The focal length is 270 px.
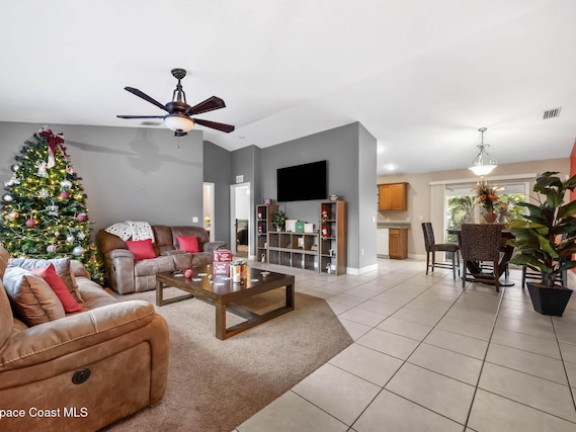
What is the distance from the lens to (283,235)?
20.2 feet

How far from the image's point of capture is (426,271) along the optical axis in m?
5.16

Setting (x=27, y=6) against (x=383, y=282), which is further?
(x=383, y=282)

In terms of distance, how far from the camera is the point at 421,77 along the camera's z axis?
11.9 feet

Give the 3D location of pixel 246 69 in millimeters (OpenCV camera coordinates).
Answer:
(-515, -1796, 3253)

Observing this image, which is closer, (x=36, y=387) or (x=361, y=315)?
(x=36, y=387)

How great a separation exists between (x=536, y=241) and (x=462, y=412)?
2451 millimetres

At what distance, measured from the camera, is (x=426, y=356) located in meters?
2.13

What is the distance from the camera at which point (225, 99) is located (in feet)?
13.5

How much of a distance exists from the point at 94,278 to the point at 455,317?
186 inches

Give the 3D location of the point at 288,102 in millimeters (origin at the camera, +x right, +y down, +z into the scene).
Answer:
(-12, -1865, 4411)

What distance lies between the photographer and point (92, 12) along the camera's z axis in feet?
7.16

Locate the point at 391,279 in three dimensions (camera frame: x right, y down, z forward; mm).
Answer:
(1772, 1101, 4743)

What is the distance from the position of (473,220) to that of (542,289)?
4290 millimetres

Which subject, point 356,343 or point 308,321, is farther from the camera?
point 308,321

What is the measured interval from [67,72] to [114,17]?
125cm

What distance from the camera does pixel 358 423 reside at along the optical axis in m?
1.42

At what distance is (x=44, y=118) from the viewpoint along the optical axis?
13.4 ft

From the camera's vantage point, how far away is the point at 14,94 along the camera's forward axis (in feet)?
10.9

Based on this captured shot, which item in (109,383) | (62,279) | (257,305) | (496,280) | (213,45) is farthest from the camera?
(496,280)

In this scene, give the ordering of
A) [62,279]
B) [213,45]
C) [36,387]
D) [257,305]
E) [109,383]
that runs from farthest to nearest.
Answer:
1. [257,305]
2. [213,45]
3. [62,279]
4. [109,383]
5. [36,387]

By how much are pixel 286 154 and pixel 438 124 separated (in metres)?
3.04

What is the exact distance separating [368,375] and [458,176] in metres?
6.60
